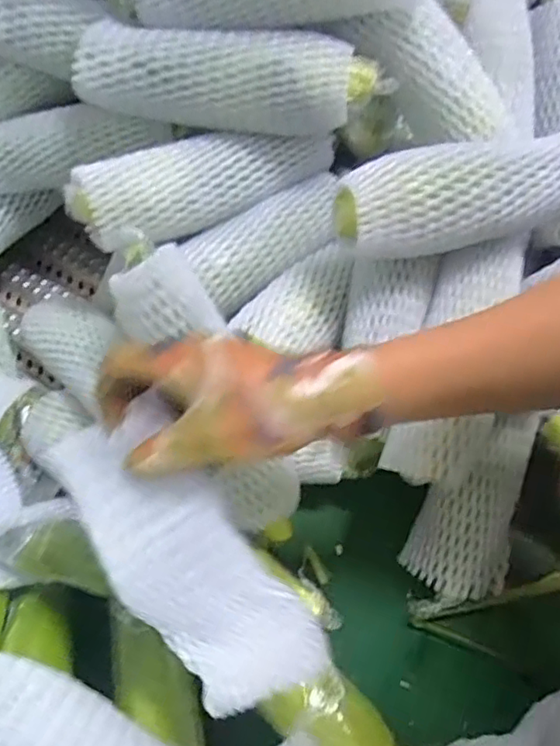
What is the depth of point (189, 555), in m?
0.31
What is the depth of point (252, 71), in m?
0.43
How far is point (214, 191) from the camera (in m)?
0.45
